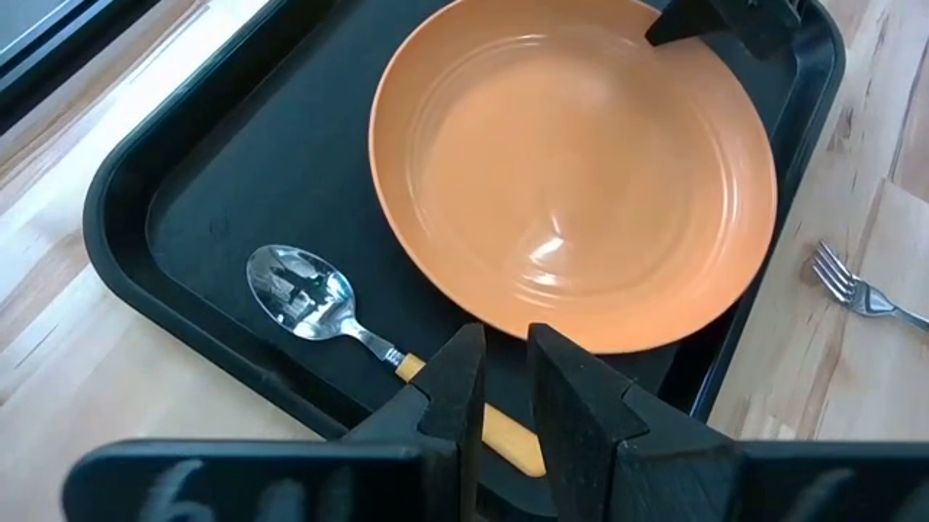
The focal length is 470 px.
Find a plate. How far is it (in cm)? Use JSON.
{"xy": [572, 164], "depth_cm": 30.7}
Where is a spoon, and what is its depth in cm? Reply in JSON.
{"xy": [305, 295], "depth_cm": 25.3}
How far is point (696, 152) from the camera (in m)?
0.308
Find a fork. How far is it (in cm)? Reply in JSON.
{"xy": [852, 292], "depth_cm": 31.3}
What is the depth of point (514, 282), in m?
0.278
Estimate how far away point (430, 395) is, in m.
0.070
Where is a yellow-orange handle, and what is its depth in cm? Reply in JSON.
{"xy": [508, 437], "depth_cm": 25.1}
